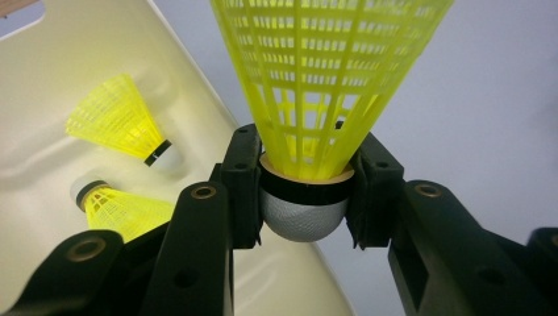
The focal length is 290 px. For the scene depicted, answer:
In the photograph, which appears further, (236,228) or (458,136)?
(458,136)

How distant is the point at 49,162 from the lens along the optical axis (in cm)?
24.3

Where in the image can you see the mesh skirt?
(325, 73)

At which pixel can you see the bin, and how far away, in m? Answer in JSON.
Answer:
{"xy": [59, 59], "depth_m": 0.204}

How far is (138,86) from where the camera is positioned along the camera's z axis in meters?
0.257

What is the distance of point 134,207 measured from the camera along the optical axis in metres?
0.206

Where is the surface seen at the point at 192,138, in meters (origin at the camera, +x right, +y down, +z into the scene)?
(-0.077, -0.017, 0.258)

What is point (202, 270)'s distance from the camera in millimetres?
52

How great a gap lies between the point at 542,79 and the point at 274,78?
0.391 meters

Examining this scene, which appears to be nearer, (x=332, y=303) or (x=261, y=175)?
(x=261, y=175)

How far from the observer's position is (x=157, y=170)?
25.1 centimetres

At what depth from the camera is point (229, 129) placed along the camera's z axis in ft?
0.869

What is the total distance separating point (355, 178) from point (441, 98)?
0.263 m

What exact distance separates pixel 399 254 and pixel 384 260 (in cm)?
20.8

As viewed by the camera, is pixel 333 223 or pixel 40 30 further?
pixel 40 30

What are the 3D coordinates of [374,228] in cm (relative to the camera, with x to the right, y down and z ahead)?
(2.9, 2.1, 8.5)

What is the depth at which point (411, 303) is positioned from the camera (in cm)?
6.8

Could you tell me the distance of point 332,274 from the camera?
257 millimetres

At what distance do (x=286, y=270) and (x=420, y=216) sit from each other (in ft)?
0.670
